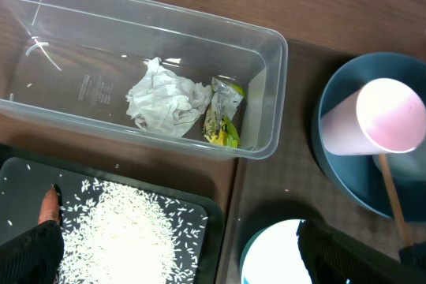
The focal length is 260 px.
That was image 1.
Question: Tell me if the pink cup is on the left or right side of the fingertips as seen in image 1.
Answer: Right.

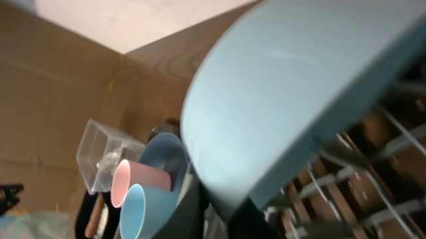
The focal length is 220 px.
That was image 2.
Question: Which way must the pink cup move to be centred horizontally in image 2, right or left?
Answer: Right.

